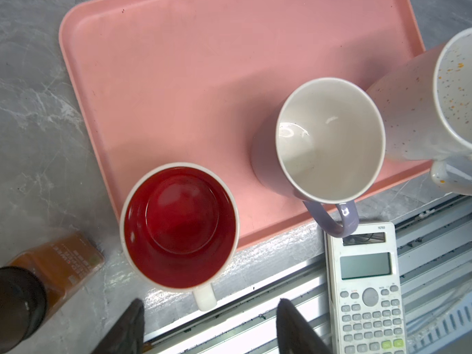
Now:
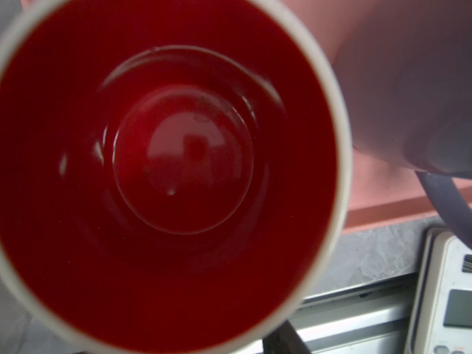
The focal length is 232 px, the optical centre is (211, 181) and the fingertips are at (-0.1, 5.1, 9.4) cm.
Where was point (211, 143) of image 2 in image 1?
[192, 193]
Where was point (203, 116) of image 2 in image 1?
[186, 183]
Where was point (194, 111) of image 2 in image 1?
[181, 182]
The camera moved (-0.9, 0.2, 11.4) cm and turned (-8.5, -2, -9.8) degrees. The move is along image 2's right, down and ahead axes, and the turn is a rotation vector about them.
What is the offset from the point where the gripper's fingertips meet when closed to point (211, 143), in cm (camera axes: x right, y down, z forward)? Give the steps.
Same point in image 1: (192, 193)
Lens distortion: small, but non-square pixels can throw off triangulation
Depth by eye ≈ 12.0 cm
Right of the camera ≈ 0.0 cm
Down from the camera ≈ -1.8 cm
Offset = (right, down, depth) − fingertips = (0.0, -1.8, 12.0) − (-0.1, 5.1, 9.4) = (0.1, -6.9, 2.6) cm
If I closed now, would that point be between the fingertips? no
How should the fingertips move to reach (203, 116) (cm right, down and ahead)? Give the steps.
Same point in image 1: (186, 183)
Lens distortion: small, but non-square pixels can throw off triangulation
Depth by eye ≈ 11.7 cm
Right of the camera ≈ -0.4 cm
Down from the camera ≈ -3.0 cm
Offset = (right, down, depth) − fingertips = (-0.4, -3.0, 11.7) − (-0.1, 5.1, 9.4) = (-0.3, -8.1, 2.3) cm
If I closed now, would that point be between the fingertips? no
